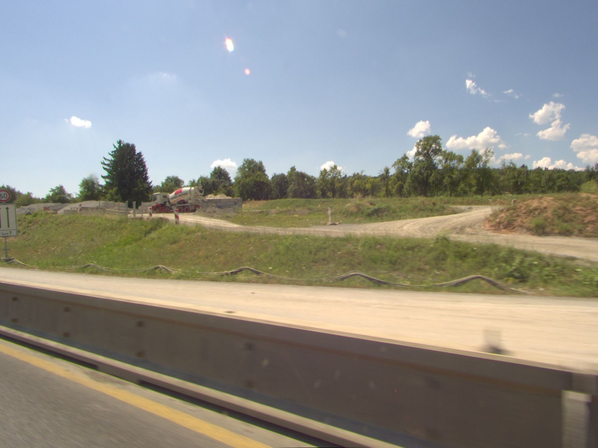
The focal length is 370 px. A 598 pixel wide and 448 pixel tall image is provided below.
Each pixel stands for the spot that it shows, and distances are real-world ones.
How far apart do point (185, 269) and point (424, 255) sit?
34.5 feet

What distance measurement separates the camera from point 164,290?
10.3 meters

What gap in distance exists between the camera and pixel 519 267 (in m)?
11.8

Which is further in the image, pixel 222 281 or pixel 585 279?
pixel 222 281

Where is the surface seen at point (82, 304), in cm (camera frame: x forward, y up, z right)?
(441, -91, -251)

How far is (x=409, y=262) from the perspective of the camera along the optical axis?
14.1 m

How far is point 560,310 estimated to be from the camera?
7.17 metres

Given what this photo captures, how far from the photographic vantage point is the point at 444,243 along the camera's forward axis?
1436 centimetres

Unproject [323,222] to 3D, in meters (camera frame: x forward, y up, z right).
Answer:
(29.32, 0.13, 2.03)

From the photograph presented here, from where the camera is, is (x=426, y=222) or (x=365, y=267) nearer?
(x=365, y=267)

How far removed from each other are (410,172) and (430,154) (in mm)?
5996

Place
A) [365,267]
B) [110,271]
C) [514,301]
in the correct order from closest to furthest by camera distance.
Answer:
1. [514,301]
2. [365,267]
3. [110,271]

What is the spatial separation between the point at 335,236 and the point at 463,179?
6188cm

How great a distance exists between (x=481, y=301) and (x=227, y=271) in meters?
8.72

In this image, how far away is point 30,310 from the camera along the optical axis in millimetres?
5325

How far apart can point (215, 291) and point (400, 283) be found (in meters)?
5.98

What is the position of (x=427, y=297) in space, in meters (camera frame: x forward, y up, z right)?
(8.91, -1.75, 3.20)

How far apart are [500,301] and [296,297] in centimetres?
482

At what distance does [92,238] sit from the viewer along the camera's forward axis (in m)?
27.4

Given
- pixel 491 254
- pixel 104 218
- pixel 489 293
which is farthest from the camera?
pixel 104 218

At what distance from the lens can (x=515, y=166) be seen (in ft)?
204

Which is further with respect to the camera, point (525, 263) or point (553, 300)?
point (525, 263)

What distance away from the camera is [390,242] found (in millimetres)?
15653
